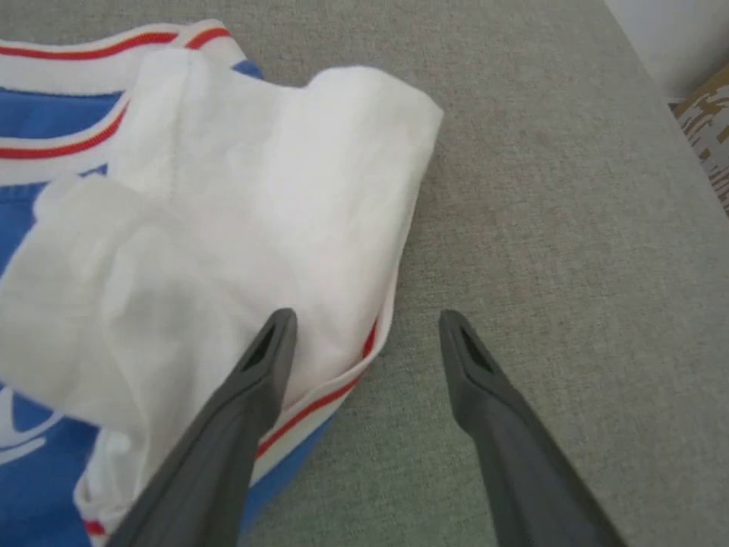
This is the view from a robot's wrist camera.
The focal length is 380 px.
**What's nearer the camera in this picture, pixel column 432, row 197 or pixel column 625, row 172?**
pixel column 432, row 197

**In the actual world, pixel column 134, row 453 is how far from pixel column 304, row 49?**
roughly 16.4 cm

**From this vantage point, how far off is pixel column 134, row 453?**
roughly 8.5 cm

